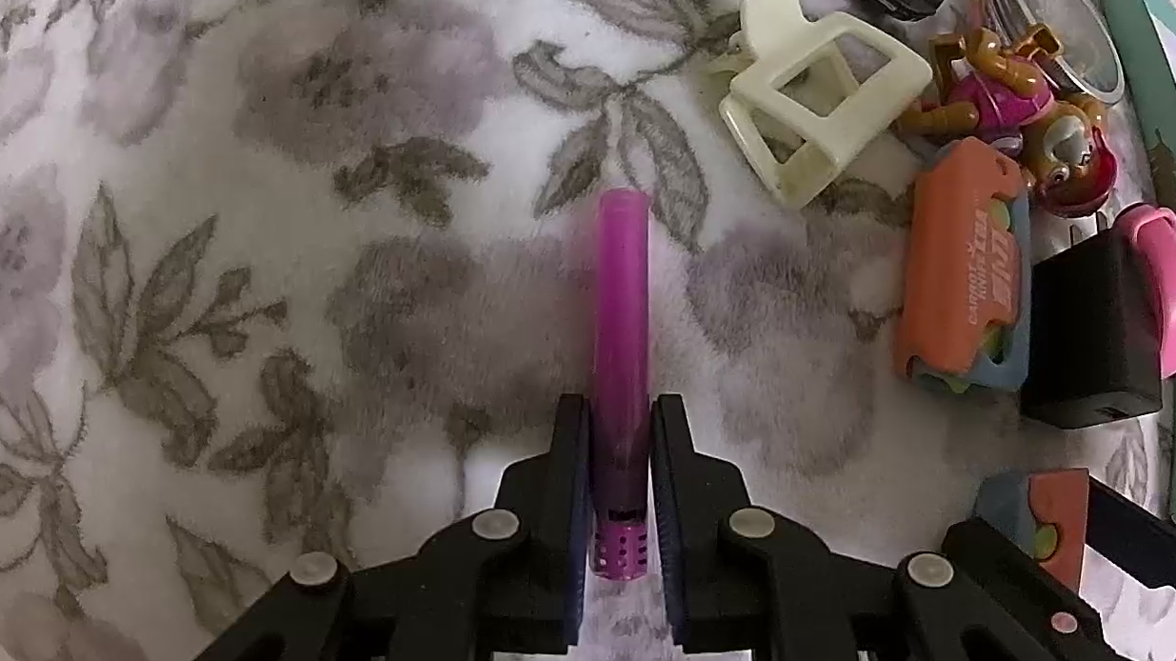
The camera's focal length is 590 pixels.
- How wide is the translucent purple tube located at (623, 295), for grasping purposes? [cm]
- ~1.1 centimetres.
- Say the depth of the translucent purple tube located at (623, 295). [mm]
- ~116 millimetres.
